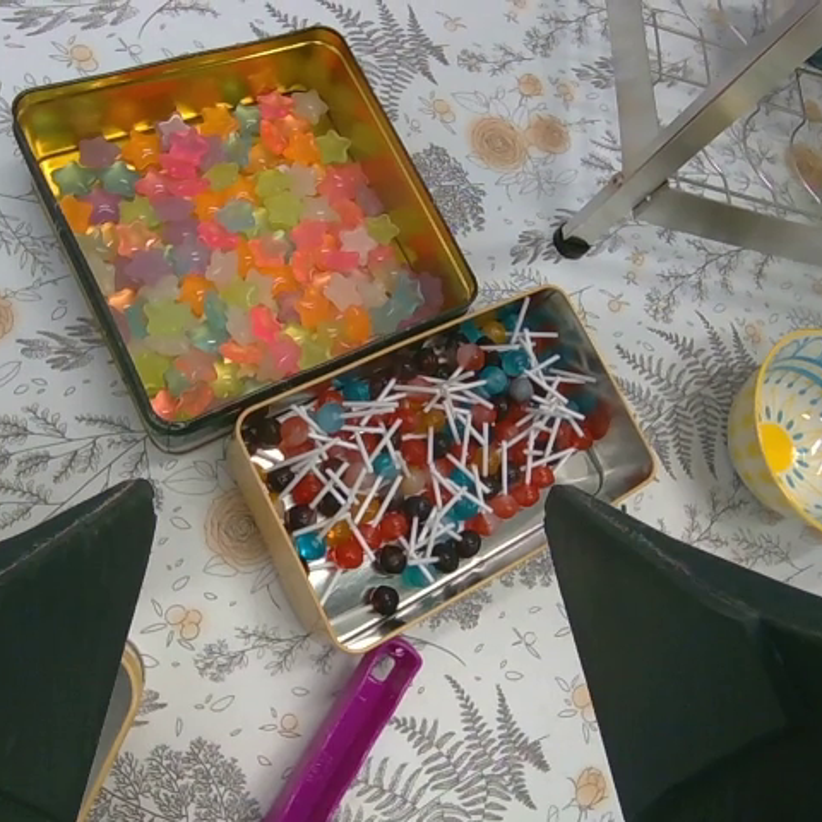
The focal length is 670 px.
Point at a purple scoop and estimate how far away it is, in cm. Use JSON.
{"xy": [317, 786], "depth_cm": 28.6}
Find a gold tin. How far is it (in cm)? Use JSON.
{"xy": [57, 115], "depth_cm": 31.5}
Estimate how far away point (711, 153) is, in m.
0.478
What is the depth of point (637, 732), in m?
0.103
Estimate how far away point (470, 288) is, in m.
0.335
